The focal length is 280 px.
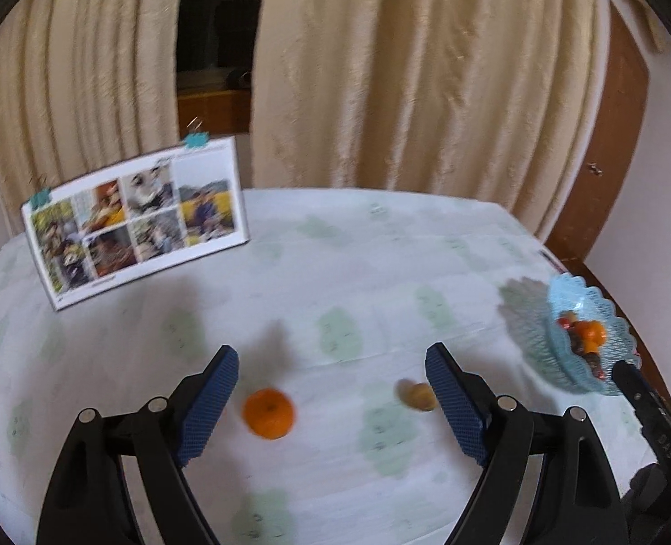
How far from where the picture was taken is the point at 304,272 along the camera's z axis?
0.33 m

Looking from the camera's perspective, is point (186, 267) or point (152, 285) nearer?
point (152, 285)

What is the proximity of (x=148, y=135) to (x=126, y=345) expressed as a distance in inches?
17.92

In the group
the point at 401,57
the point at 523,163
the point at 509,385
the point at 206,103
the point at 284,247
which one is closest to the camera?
the point at 509,385

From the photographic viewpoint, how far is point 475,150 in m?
0.74

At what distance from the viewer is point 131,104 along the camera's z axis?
1.197 ft

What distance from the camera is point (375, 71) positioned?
0.55 m

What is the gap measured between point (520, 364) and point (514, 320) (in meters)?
0.07

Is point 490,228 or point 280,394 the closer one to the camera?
point 280,394

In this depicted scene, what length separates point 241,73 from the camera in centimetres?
50.7

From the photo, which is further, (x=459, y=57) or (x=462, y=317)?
(x=459, y=57)

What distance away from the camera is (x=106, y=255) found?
9.58 inches

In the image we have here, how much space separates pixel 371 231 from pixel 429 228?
10.9 centimetres

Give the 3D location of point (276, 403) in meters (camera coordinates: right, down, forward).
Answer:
(-0.042, 0.093, 0.178)

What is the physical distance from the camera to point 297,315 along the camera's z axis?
0.920 feet

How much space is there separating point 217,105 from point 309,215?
408mm

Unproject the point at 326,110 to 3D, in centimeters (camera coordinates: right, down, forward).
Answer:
(-1.8, -35.3, 52.9)

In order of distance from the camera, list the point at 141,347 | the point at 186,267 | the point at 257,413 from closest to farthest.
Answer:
the point at 257,413 → the point at 141,347 → the point at 186,267

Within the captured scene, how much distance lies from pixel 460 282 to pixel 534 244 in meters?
0.30

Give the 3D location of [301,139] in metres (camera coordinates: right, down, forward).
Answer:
(-0.080, -0.314, 0.599)

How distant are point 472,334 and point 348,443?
0.19 meters

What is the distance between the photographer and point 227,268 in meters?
0.32

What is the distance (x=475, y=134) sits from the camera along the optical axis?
2.342ft
